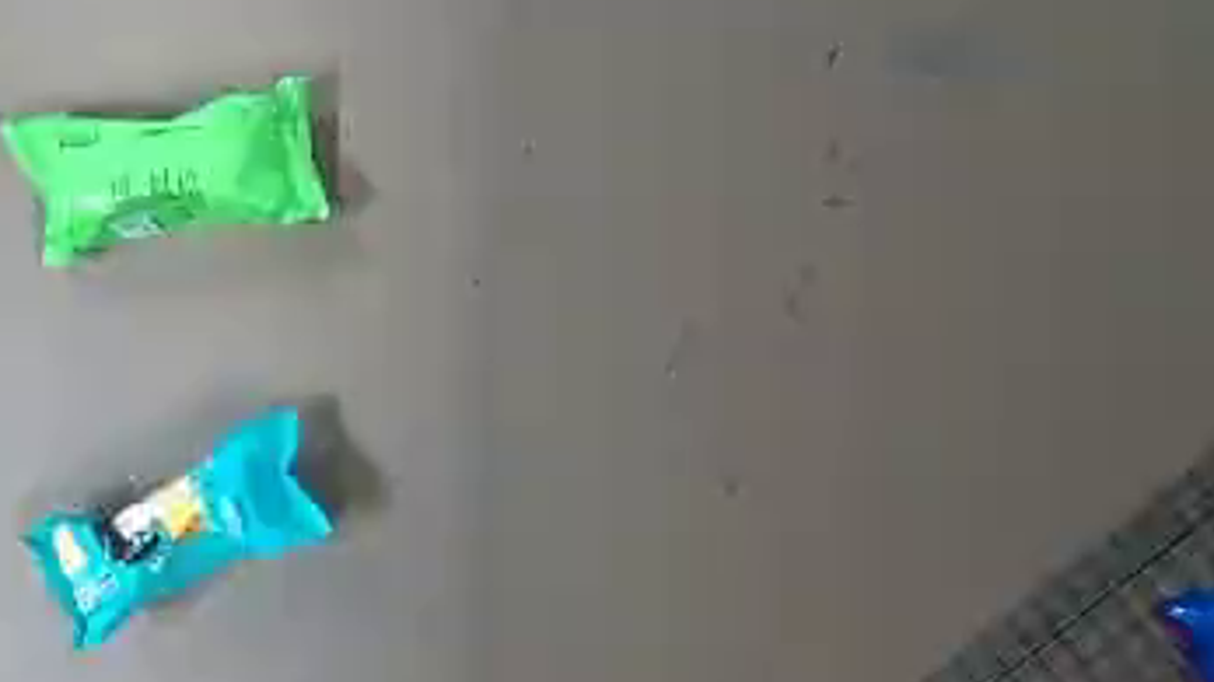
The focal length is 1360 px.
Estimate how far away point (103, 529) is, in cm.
54.1
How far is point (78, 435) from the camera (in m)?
0.572
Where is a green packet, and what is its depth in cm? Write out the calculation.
Pixel: (225, 162)
Edge pixels: (35, 191), (312, 149)
Size in the image = √((312 - 35)² + (191 - 149)²) = 280 px
Physical size ≈ 10.9 cm
Depth = focal length × physical size / size in the image = 1360 × 10.9 / 280 = 52.9 cm
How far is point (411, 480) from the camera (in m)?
0.559
